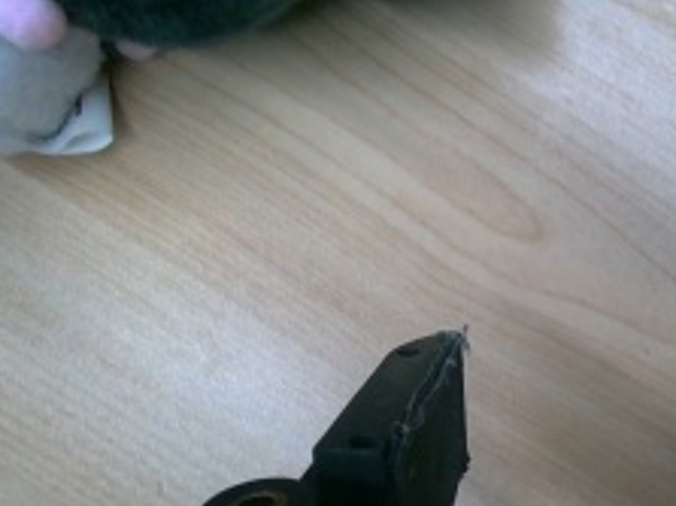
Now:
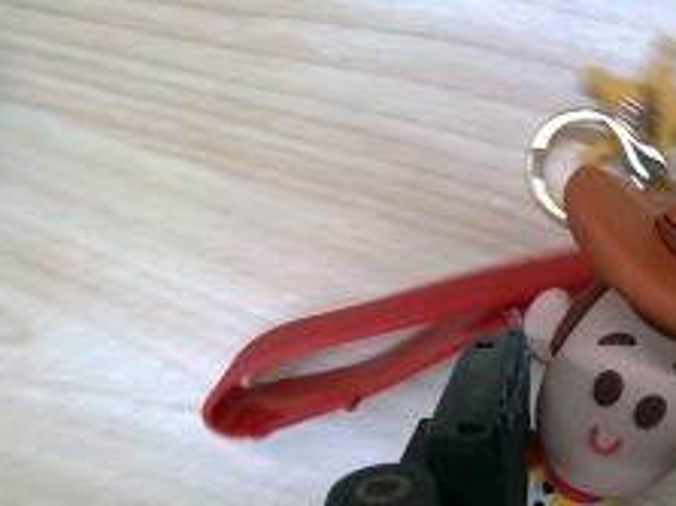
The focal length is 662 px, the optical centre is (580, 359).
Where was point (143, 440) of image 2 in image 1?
[642, 377]
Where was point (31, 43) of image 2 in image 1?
out of view
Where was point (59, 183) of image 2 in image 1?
[623, 84]
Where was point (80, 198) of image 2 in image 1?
[641, 103]
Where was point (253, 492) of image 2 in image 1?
out of view
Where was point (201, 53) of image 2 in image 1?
out of view
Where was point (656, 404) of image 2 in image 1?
out of view
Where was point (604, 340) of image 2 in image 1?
out of view
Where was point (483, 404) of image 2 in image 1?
on the gripper
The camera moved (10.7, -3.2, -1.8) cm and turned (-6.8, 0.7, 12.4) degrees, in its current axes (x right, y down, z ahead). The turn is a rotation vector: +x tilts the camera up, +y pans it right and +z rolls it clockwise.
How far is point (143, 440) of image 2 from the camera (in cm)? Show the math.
In image 1: (642, 377)
Lens distortion: small
With the camera's turn undone = (642, 377) rotated by (6.8, -0.7, -12.4) degrees = (628, 286)
Shift in x = 628 − 143 = 485 px
Pixels from centre = 628 − 580 = 48 px
Depth = (focal length × move right − pixels from centre × move ahead) / shift = (662 × 10.7 − 48 × (-1.8)) / 485 = (7083.4 − (-86.4)) / 485 = 7169.8 / 485 = 14.8 cm
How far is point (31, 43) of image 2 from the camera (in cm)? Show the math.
In image 1: out of view, so can't triangulate
Depth ≈ 14.1 cm
